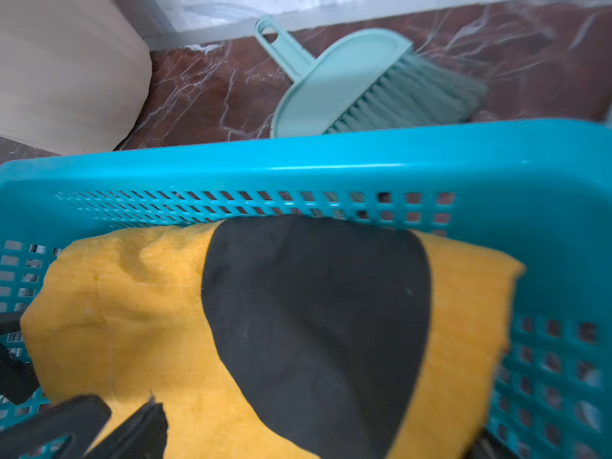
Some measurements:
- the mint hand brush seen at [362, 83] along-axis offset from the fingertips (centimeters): 18.2
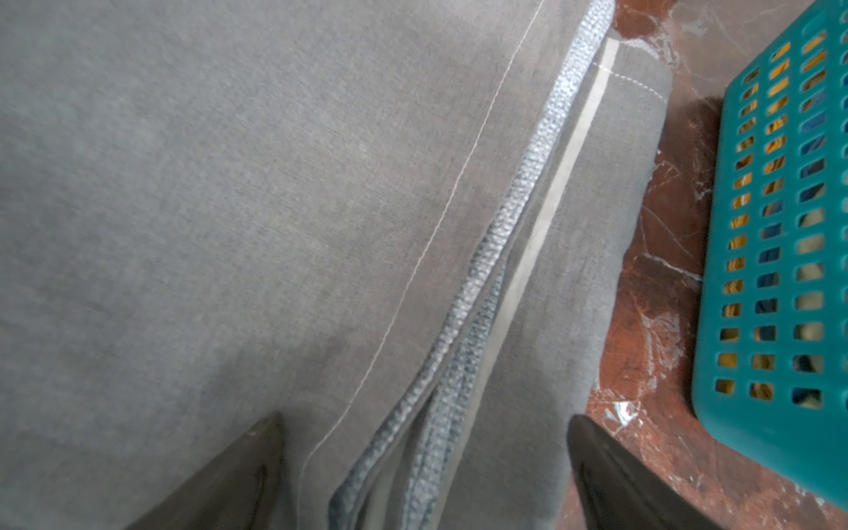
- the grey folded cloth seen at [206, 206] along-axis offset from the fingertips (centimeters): 2.8
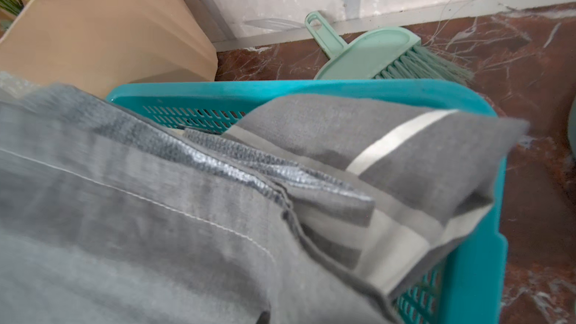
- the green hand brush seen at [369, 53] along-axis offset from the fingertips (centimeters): 22.6
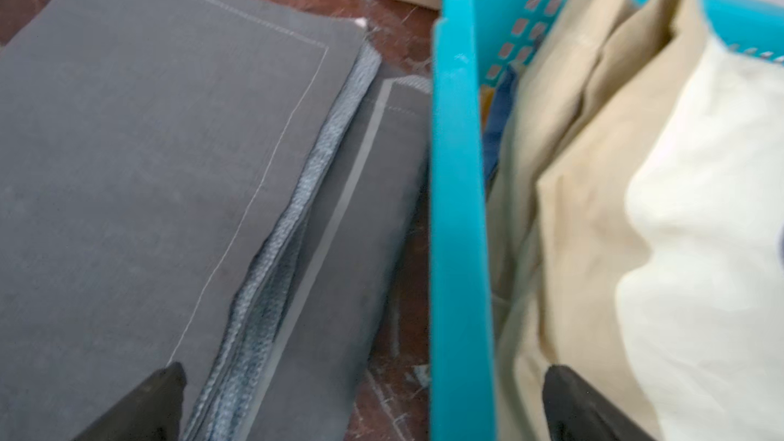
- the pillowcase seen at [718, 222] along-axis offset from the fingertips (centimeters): 7.5
